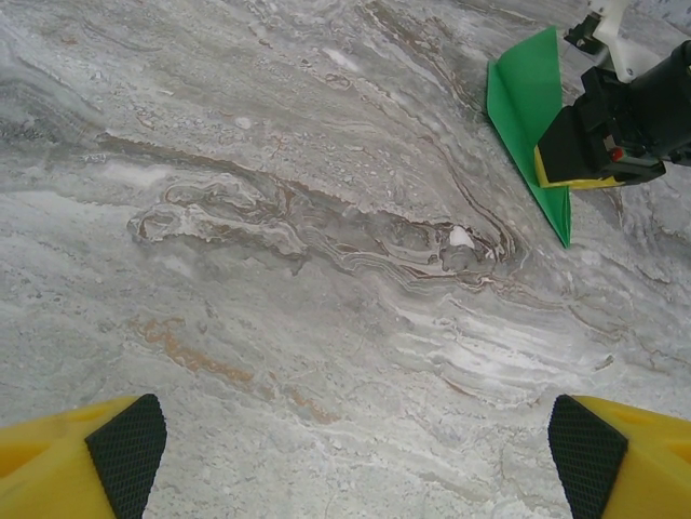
(1) How much distance separates the camera from the paper plane at (519, 119)? Report lengths in meters. Digits only.
Solution: 0.388
(2) What depth would a depth sensor at the camera report for the spot at (452, 399)? Report lengths in meters. Digits only.
Solution: 0.270
(3) the spot at (35, 208) or the spot at (610, 292) nearer to camera
Solution: spot at (35, 208)
(4) In this image, which is closer: the spot at (414, 20) or the spot at (512, 429)?
Solution: spot at (512, 429)
(5) In this picture, how far from the camera is the spot at (295, 216)? Report lengths in meters. Digits only.
Solution: 0.283
(6) How far into the scene is the spot at (129, 332), counting from the camera? Report lengths in meters. Digits only.
Solution: 0.222
(7) In three-dimensional space, how far apart are the spot at (35, 208) and the paper plane at (519, 119)? Report lengths in meters. Digits only.
Solution: 0.379
